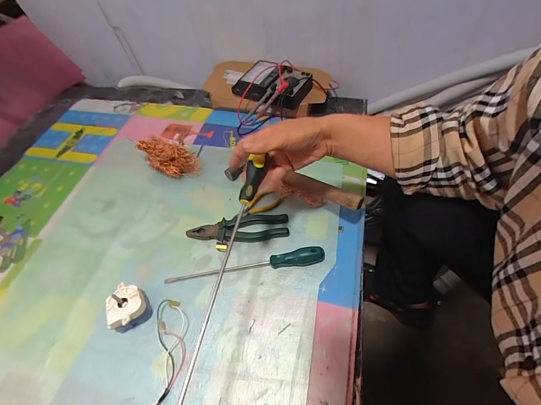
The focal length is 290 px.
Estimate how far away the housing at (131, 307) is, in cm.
49.0
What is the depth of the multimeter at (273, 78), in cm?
74.5
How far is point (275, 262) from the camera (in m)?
0.51
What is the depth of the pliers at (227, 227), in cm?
56.9
